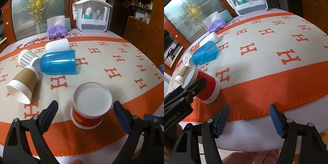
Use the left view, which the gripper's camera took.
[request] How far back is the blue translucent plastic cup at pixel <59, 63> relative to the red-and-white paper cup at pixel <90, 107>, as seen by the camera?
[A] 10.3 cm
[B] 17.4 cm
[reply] [A] 10.3 cm
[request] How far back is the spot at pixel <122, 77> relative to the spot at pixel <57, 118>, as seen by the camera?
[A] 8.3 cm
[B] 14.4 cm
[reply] [A] 8.3 cm
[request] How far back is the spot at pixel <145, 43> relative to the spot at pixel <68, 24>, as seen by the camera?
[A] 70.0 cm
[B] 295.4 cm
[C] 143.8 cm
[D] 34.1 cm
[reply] [A] 70.0 cm
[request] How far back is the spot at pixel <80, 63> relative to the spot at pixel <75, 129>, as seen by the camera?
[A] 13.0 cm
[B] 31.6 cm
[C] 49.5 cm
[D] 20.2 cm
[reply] [A] 13.0 cm
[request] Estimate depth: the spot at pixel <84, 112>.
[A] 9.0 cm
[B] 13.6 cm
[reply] [A] 9.0 cm
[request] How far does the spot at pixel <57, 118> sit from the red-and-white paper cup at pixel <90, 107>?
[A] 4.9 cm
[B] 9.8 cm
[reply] [B] 9.8 cm
